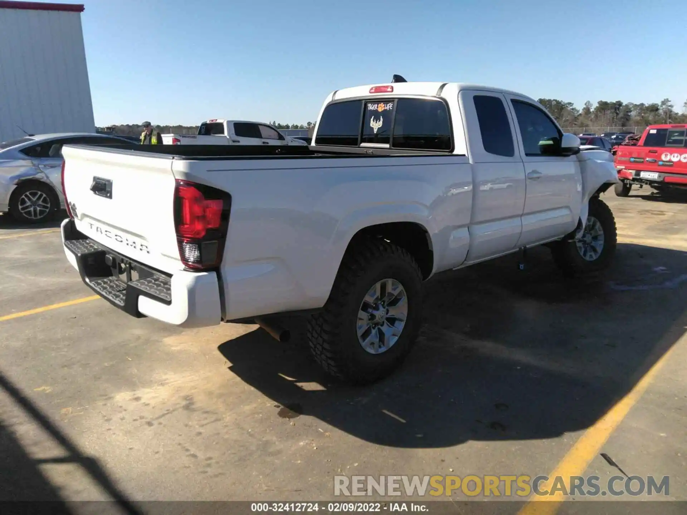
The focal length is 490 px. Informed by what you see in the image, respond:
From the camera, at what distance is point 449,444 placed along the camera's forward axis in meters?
2.83

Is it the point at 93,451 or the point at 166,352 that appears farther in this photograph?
the point at 166,352

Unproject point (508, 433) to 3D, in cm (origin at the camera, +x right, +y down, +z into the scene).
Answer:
(99, 105, 295)

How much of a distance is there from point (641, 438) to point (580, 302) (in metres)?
2.45

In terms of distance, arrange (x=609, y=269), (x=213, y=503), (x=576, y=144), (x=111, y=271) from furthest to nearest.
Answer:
1. (x=609, y=269)
2. (x=576, y=144)
3. (x=111, y=271)
4. (x=213, y=503)

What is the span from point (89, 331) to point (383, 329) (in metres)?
2.62

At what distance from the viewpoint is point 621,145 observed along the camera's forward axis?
14.6 meters

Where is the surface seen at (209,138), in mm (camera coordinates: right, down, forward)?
(-4430, -3911, 16219)

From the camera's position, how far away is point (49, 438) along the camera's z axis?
2.83 metres

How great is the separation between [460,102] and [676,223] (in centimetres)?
789

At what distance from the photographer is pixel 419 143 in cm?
434

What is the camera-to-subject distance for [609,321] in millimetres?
4648

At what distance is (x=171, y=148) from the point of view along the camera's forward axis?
406cm

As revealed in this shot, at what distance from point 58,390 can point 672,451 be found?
12.6 ft

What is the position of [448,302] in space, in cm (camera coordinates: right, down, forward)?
(111, 48, 517)

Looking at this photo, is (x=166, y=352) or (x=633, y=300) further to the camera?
(x=633, y=300)

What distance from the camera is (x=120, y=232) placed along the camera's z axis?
10.2 ft

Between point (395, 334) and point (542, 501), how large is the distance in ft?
4.72

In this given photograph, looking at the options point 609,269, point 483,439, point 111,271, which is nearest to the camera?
point 483,439

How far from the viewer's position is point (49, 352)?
3875 mm

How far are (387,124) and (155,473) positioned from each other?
11.3 ft

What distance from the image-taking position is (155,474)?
2561 mm

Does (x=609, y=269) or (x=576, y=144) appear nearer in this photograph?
(x=576, y=144)
